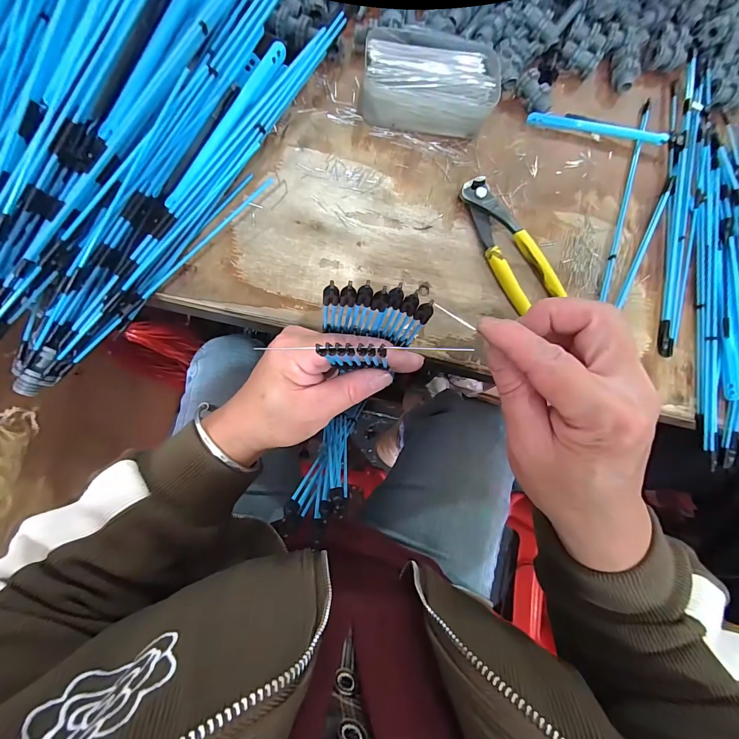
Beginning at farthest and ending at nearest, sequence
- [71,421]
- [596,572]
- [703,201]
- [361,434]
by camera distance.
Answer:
[361,434] → [71,421] → [703,201] → [596,572]

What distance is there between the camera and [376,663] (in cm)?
16.8

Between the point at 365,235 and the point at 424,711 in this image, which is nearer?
the point at 424,711

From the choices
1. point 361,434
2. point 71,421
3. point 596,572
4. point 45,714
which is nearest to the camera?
point 45,714

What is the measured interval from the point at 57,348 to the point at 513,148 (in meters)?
0.428

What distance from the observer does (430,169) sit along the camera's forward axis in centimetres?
34.1

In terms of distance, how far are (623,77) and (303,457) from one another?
1.015 m

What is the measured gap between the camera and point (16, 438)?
343mm

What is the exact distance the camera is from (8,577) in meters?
0.206

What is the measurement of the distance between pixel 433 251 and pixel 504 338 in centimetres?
18.2

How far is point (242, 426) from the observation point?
0.765ft

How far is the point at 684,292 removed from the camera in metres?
0.354

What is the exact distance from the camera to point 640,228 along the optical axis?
36.6cm

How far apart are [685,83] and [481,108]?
27.1 cm

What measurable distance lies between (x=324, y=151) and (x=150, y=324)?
14.60 inches

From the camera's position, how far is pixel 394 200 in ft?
1.085

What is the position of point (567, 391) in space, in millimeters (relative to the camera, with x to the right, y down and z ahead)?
(86, 9, 156)

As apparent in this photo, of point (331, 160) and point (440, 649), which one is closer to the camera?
point (440, 649)

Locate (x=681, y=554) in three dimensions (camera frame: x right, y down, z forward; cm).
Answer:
(18.1, 10.7, 20.9)

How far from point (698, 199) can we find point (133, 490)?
55.6cm

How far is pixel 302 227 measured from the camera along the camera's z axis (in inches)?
12.39

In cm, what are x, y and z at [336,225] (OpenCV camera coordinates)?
(-2.9, -12.8, 32.0)

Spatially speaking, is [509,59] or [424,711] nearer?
[424,711]
